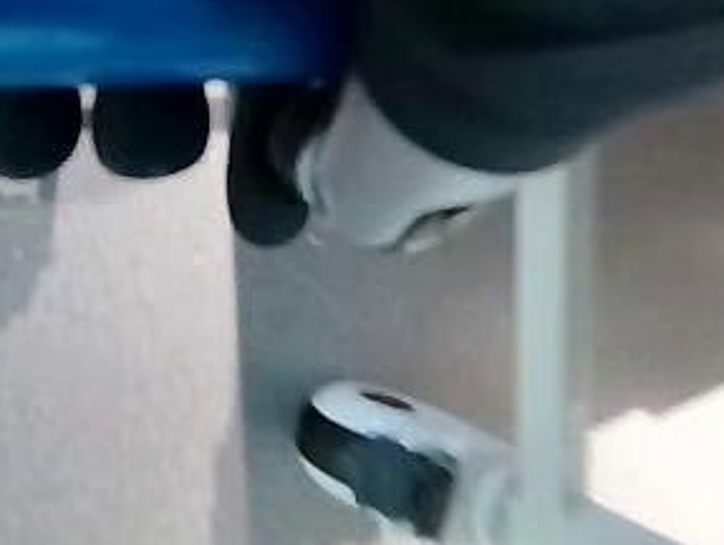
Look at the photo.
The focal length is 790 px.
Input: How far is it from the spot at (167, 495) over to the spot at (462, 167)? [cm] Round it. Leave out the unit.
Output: 46
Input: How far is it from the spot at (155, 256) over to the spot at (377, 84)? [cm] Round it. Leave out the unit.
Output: 41
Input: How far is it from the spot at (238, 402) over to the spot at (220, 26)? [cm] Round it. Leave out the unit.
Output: 46
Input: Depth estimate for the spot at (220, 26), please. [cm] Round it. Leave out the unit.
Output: 9
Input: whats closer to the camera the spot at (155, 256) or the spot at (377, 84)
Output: spot at (377, 84)
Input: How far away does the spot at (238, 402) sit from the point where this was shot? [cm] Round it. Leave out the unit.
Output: 53
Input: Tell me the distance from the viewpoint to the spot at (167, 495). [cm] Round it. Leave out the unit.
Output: 50
